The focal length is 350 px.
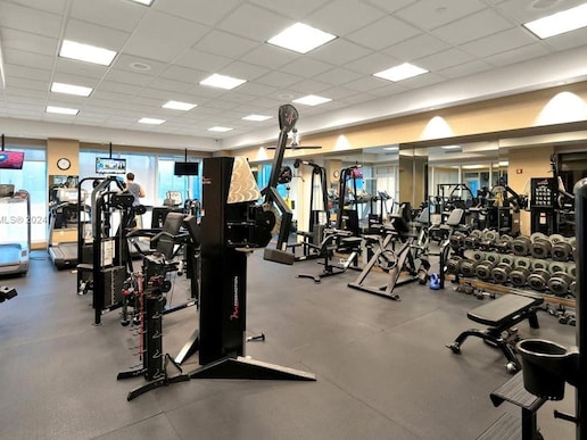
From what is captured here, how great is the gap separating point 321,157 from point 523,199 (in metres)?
4.89

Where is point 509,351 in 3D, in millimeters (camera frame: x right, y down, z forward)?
(1971, 1216, 3414)

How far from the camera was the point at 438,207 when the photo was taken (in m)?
8.22

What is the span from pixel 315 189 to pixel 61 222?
7127mm

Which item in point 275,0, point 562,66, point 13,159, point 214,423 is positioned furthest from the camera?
point 13,159

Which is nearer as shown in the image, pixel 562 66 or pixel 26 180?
pixel 562 66

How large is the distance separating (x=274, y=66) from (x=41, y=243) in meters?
8.41

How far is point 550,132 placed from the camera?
18.8ft

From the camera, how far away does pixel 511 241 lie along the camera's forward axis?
5465 mm

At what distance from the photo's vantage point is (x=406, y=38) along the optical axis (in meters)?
4.30

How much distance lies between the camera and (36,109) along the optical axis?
7333 mm

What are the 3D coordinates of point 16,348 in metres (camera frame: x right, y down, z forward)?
(-2.73, 1.26, 3.27)

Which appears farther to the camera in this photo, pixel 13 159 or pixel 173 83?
pixel 13 159

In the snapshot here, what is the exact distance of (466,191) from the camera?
7866mm

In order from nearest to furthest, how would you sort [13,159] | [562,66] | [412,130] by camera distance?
[562,66] < [412,130] < [13,159]

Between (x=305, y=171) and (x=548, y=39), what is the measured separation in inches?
291

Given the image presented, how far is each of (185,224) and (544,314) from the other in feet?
15.5

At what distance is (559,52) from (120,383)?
631cm

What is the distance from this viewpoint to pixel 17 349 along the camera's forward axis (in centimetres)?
325

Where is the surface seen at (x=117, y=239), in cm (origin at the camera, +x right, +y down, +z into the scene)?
(-228, 25, 440)

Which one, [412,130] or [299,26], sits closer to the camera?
[299,26]

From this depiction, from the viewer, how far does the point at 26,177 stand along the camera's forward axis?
9.26 m

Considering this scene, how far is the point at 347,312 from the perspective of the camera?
468cm
